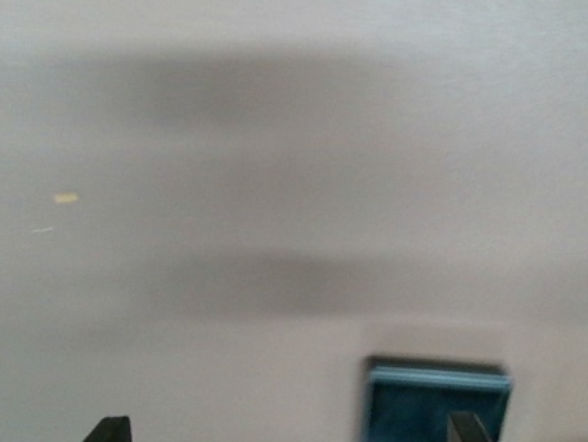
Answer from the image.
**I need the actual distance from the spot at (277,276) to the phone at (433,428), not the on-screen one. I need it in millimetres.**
Approx. 116 mm

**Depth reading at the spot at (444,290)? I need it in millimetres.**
Approx. 261 mm

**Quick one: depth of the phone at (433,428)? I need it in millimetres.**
Approx. 276 mm

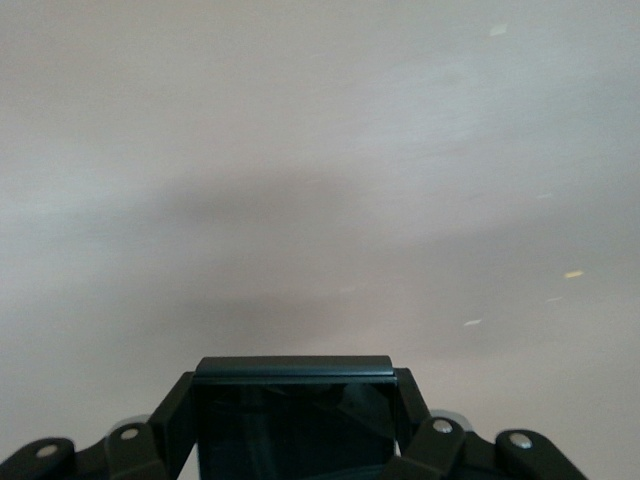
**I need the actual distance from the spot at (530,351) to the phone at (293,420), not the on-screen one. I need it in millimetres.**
Approx. 243 mm

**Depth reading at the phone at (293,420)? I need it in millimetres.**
Approx. 133 mm

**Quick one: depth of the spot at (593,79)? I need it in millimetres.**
Approx. 263 mm

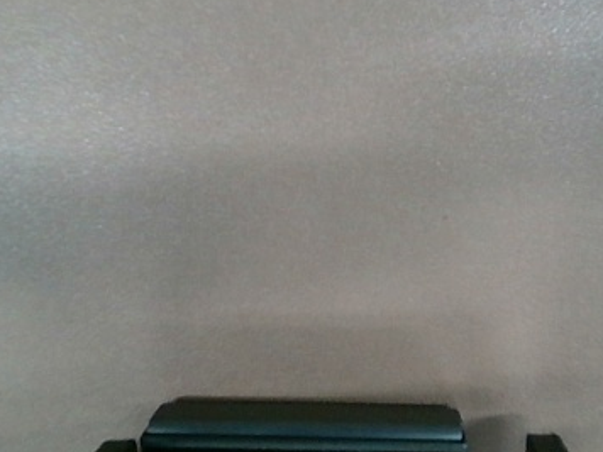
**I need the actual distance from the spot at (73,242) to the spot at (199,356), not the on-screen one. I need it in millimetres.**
Approx. 40 mm

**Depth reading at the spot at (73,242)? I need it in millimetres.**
Approx. 161 mm

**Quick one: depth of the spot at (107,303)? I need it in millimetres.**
Approx. 162 mm

